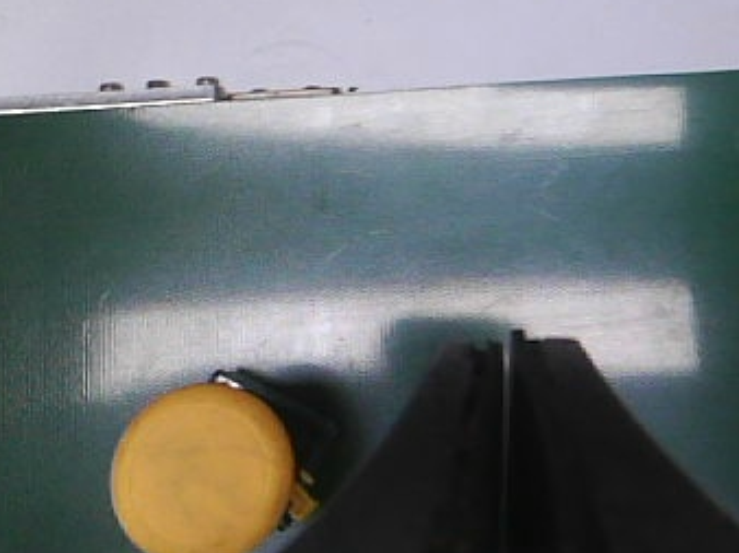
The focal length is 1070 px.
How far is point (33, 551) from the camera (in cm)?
28.8
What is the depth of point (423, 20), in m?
0.38
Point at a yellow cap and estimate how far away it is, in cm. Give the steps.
Location: (204, 460)
Edges: (112, 475), (294, 475)
Size in the image = 294 - 112 = 182 px
Physical size ≈ 4.0 cm
Distance from the camera = focal length × physical size / size in the image = 1070 × 4.0 / 182 = 23.5 cm
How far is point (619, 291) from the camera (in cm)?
30.5
